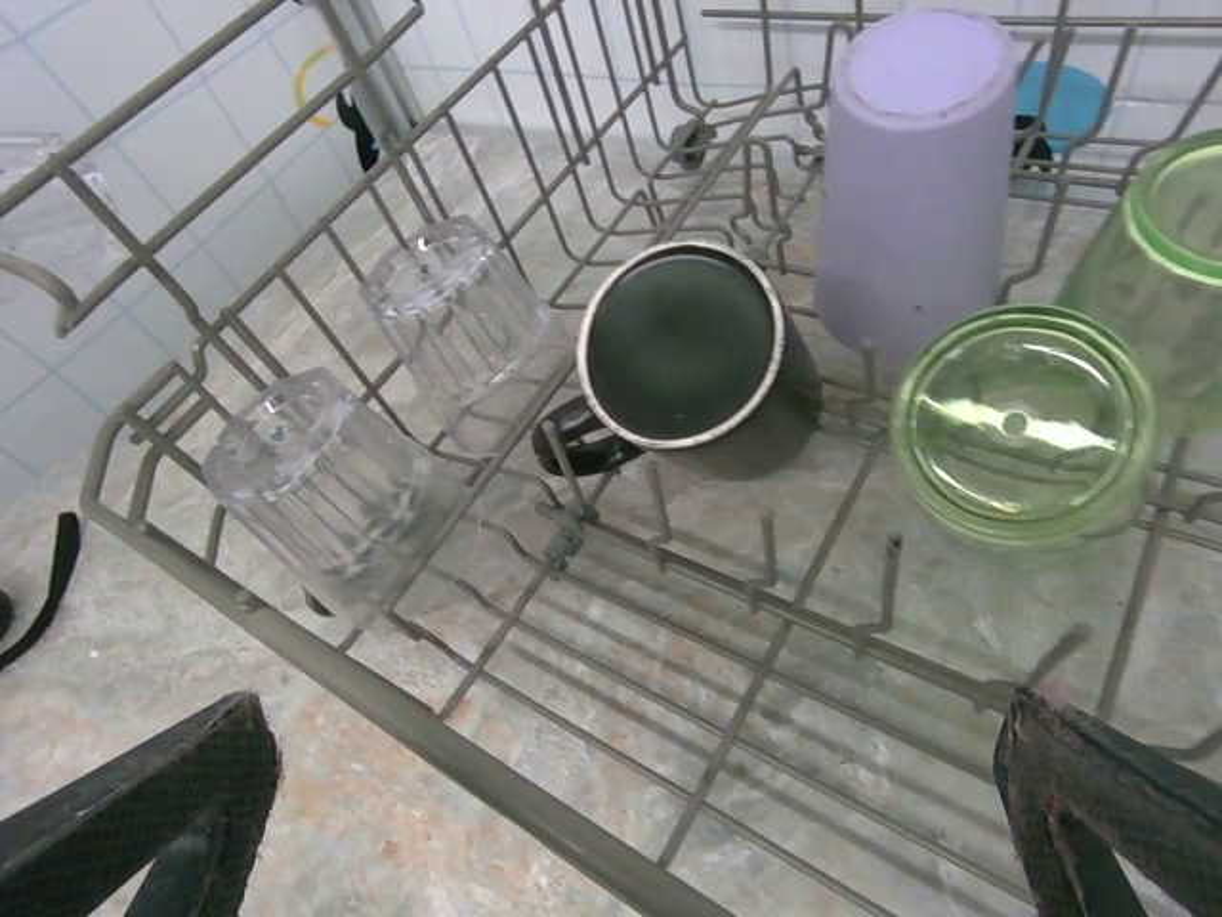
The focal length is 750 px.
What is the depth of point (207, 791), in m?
0.081
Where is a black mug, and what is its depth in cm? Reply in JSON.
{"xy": [682, 354], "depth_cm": 27.4}
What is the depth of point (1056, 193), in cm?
42.4
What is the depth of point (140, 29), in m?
0.557
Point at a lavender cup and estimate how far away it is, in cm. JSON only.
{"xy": [917, 172], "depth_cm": 25.8}
